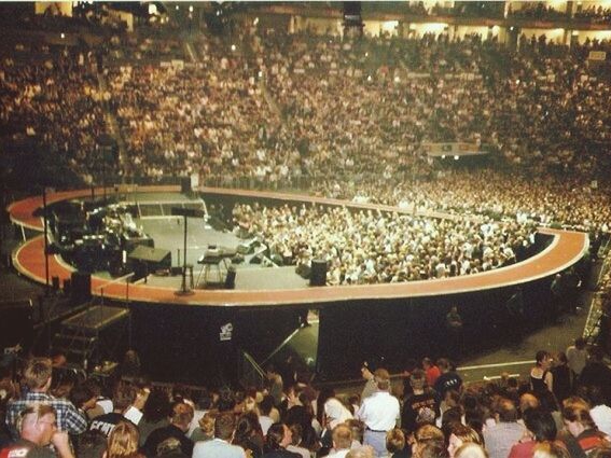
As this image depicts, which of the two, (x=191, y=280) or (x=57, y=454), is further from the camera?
(x=191, y=280)

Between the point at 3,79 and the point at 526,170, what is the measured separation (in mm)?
21391

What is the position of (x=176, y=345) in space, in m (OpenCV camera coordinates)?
(-1.97, 1.77, 10.54)

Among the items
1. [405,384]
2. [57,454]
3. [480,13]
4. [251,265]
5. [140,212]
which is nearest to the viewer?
[57,454]

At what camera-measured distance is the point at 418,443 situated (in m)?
4.04

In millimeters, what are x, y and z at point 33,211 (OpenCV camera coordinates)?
(-6486, -412, 16546)

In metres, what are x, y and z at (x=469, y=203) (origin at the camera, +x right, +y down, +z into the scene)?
(5.25, -0.83, 22.16)

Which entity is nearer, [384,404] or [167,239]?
[384,404]

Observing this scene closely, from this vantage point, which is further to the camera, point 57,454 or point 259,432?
point 259,432

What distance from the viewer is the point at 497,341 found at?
42.0 ft

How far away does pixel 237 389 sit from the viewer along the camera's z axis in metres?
10.5

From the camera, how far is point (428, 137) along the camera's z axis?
3132cm

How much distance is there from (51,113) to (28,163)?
271 inches

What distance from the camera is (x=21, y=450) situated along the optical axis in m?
3.63

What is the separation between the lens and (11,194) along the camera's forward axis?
1814cm

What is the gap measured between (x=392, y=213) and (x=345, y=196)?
9.13 feet

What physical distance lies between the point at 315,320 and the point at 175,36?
20.9 metres

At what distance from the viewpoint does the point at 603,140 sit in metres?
32.4

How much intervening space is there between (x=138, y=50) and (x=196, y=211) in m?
19.7

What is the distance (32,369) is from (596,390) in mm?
4469

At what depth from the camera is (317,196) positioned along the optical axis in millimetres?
22046

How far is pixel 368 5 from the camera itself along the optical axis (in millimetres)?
38898

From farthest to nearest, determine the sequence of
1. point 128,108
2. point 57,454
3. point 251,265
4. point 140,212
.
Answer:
point 128,108 > point 140,212 > point 251,265 > point 57,454
